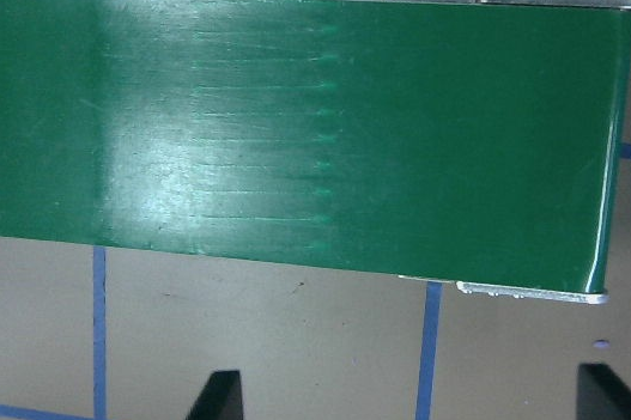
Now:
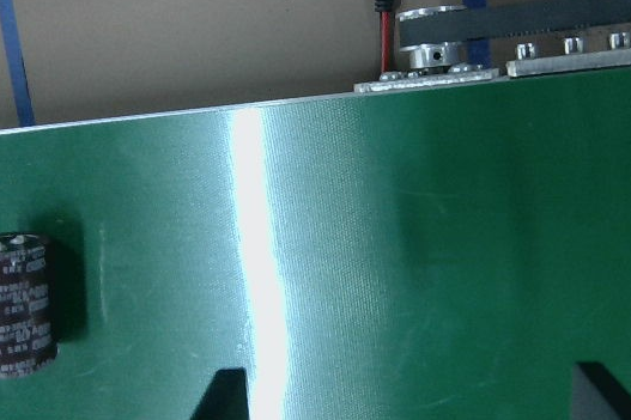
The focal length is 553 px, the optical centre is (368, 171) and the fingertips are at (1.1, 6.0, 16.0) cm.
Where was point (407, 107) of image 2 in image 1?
[417, 12]
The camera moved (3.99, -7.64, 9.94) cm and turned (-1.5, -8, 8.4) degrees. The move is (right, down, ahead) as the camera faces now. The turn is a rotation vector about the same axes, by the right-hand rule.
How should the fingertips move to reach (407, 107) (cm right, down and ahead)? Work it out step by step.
In image 1: (417, 12)
Lens distortion: small
Corrected for the turn = (417, 12) rotated by (1.5, 8, -8.4) degrees = (471, -18)
Disparity in y = -18 - 107 = -125 px
Pixels from centre = -18 - 171 = -189 px
Depth = (focal length · move down - pixels from centre · move ahead) / disparity = (553 · (-7.64) - (-189) · 9.94) / (-125) = (-4224.92 - (-1878.66)) / (-125) = -2346.26 / (-125) = 18.8 cm
Right of the camera = (x - centre x) · depth / focal length = (407 - 368) · 18.8 / 553 = 1.3 cm
Down from the camera = (y - centre y) · depth / focal length = (107 - 171) · 18.8 / 553 = -2.2 cm
Offset = (right, down, depth) - fingertips = (1.3, -2.2, 18.8) - (1.1, 6.0, 16.0) = (0.2, -8.2, 2.8) cm
Between the fingers? no
